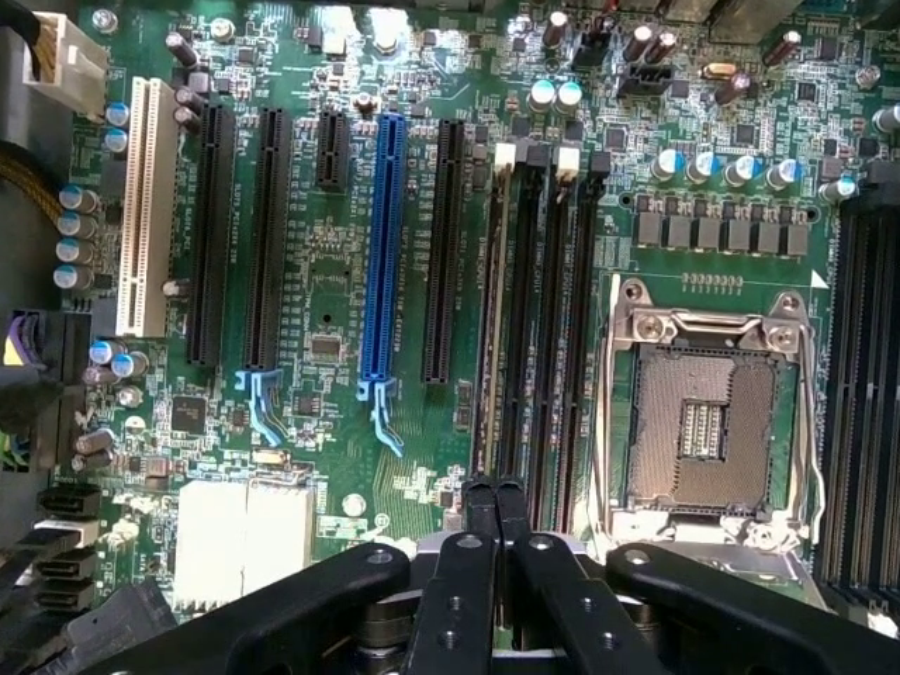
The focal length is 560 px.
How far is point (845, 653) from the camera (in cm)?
7.3
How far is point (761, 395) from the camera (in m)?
0.195
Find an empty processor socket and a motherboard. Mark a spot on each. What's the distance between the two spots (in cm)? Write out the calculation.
Empty processor socket: at (703, 408), depth ≈ 19.5 cm
Motherboard: at (324, 296), depth ≈ 19.7 cm
Offset in the image plane ≈ 14.1 cm
Depth offset = 19.7 − 19.5 = 0.2 cm
Straight-line distance = √(offset in the image plane² + depth offset²) = √(14.1² + 0.2²) = 14.1 cm
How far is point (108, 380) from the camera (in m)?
0.190
